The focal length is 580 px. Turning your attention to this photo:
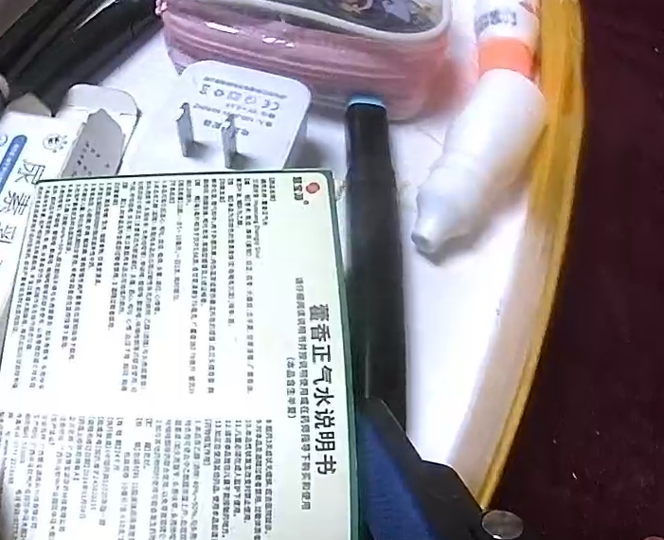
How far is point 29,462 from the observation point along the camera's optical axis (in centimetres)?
9.7

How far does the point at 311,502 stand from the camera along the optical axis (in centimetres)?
10.3

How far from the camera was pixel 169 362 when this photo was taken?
0.360 ft

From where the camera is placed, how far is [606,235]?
18.7 cm

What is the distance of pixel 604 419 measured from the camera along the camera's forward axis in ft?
0.52

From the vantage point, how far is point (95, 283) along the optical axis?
0.11m

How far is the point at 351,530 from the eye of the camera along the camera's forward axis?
0.10m

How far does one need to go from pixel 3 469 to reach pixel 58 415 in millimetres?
16

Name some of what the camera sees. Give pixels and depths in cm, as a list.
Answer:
- gold-rimmed white tray (564,128): 14.7 cm
- white medicine box (179,413): 10.6 cm
- white plug (242,104): 15.8 cm
- white bottle (488,128): 16.8 cm
- pink pouch (307,15): 16.4 cm

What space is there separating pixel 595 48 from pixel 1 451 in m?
0.27

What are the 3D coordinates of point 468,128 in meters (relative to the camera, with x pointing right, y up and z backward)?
(0.043, 0.041, -0.170)

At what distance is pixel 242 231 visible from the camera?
0.12m

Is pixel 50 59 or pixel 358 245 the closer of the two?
pixel 358 245

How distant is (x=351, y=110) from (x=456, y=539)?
133 mm

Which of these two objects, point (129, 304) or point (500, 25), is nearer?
point (129, 304)

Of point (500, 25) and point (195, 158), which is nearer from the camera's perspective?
point (195, 158)

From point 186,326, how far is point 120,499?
0.120ft

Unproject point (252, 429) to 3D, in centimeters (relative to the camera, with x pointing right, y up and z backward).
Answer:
(-1.4, -3.0, -10.7)
